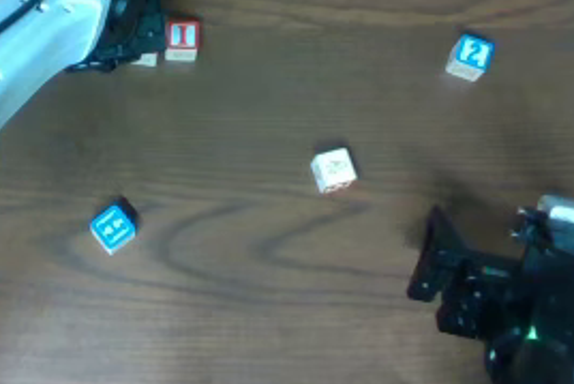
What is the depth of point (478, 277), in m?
0.711
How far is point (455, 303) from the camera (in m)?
0.730
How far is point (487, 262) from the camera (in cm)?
72.3
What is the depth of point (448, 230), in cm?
75.4
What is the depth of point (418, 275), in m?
0.753
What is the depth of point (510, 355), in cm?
69.2
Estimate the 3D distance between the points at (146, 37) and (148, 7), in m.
0.026
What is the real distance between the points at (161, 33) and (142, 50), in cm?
2.2
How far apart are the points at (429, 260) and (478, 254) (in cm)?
3.6
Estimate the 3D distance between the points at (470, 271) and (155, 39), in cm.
31.5
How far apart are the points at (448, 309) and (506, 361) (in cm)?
5.8
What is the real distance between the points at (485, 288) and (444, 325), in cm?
4.8
